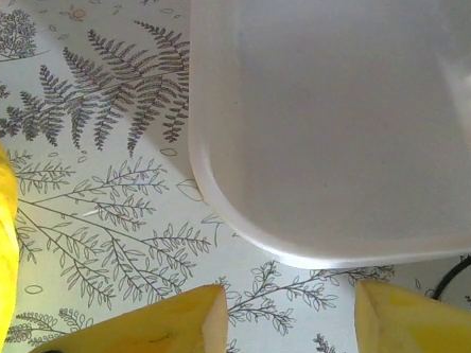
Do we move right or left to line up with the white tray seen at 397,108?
Right.

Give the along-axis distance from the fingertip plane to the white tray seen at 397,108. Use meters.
0.15 m.

